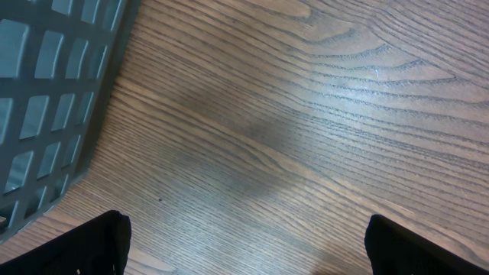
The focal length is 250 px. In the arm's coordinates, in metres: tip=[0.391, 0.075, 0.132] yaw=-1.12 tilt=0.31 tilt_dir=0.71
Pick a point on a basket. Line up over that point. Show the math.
Basket: pixel (46, 100)
Going straight down, the gripper lands at: (256, 152)
Error right in the picture ≈ -0.119 m
Error up in the picture ≈ 0.046 m
Picture right, in the arm's axes = (cos(yaw), sin(yaw)) = (cos(-1.12), sin(-1.12)) = (0.436, -0.900)
Picture up, in the arm's axes = (-sin(yaw), cos(yaw)) = (0.900, 0.436)
Move = error right × picture right + error up × picture up = -0.119 × (0.436, -0.900) + 0.046 × (0.900, 0.436) = (-0.010, 0.127) m
New position = tip + move = (0.391, 0.075) + (-0.010, 0.127) = (0.381, 0.202) m
Length of the move = √((-0.010)² + 0.127²) = 0.127 m
Lined up before the move (within 0.02 m)? 0.127 ≥ 0.02, so no
